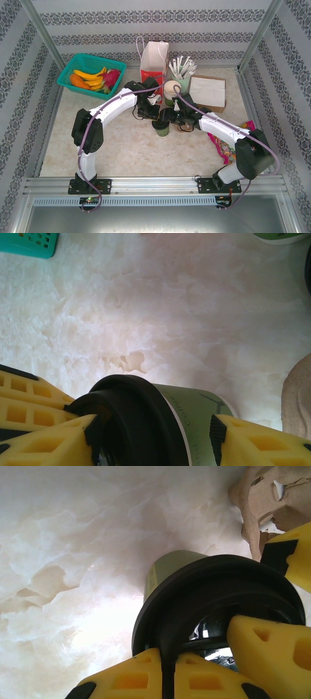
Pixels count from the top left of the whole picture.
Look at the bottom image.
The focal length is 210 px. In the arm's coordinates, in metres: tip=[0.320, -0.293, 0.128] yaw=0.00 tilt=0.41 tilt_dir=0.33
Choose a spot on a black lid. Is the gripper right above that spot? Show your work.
Black lid: at (213, 582)
Going straight down, the gripper lands at: (122, 585)
Gap right in the picture ≈ 0.019 m
Gap up in the picture ≈ 0.035 m
Picture right, in the arm's axes = (cos(yaw), sin(yaw)) = (cos(0.00), sin(0.00)) = (1.000, 0.000)
Picture up, in the arm's axes = (-sin(yaw), cos(yaw)) = (0.000, 1.000)
Move = gap right * picture right + gap up * picture up = 0.019 * (1.000, 0.000) + 0.035 * (0.000, 1.000) = (0.019, 0.035) m
New position = tip + move = (0.320, -0.293) + (0.019, 0.035) = (0.339, -0.258) m
Length of the move = sqrt(0.019^2 + 0.035^2) = 0.040 m
Lined up (within 0.02 m)? 0.040 >= 0.02, so no
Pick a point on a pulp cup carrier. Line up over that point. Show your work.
Pulp cup carrier: at (288, 486)
Going straight down, the gripper lands at: (122, 585)
Gap right in the picture ≈ 0.168 m
Gap up in the picture ≈ 0.088 m
Picture right, in the arm's axes = (cos(yaw), sin(yaw)) = (cos(0.00), sin(0.00)) = (1.000, 0.000)
Picture up, in the arm's axes = (-sin(yaw), cos(yaw)) = (0.000, 1.000)
Move = gap right * picture right + gap up * picture up = 0.168 * (1.000, 0.000) + 0.088 * (0.000, 1.000) = (0.168, 0.088) m
New position = tip + move = (0.320, -0.293) + (0.168, 0.088) = (0.488, -0.205) m
Length of the move = sqrt(0.168^2 + 0.088^2) = 0.190 m
Lined up to begin with (within 0.02 m)? 0.190 >= 0.02, so no
